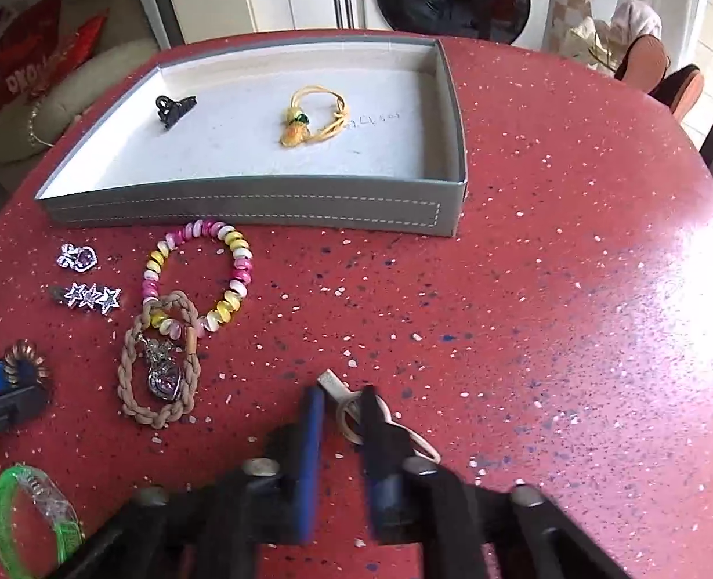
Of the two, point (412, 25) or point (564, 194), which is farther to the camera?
point (412, 25)

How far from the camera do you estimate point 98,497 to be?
4.37 inches

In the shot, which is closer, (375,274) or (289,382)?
(289,382)

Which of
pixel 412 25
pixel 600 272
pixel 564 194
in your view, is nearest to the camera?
pixel 600 272

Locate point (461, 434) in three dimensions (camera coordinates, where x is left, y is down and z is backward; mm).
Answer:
(-41, 56, -126)

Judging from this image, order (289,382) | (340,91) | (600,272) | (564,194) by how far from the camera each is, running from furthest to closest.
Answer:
(340,91), (564,194), (600,272), (289,382)

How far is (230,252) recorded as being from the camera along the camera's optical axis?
0.179 m

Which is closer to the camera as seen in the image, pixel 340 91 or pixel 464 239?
pixel 464 239

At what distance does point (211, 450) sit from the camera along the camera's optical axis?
126mm

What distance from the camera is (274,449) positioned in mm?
82

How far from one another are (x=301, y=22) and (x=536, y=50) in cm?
82.3

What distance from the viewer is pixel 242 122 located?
24.3 cm

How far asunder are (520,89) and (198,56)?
0.313 m

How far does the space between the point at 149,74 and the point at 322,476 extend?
0.388m

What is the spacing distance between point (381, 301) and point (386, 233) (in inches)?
1.57

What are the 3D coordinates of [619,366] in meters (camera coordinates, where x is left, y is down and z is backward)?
(-0.127, 0.035, -0.134)

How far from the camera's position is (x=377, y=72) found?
279mm

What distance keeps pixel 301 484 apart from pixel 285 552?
66 mm

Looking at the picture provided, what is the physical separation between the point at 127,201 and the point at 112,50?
109.9 centimetres

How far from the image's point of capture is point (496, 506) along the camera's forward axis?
6.5 centimetres

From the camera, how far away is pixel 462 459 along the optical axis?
0.121m

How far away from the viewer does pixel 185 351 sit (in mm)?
136

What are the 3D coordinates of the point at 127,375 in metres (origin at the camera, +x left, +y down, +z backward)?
(0.106, 0.039, -0.138)
